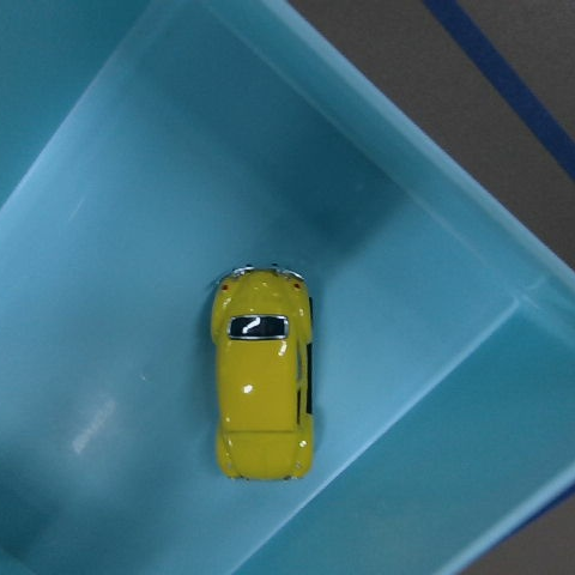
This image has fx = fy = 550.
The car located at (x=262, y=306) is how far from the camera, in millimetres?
241

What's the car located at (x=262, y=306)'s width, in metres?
0.043

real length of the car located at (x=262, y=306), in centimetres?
9.7

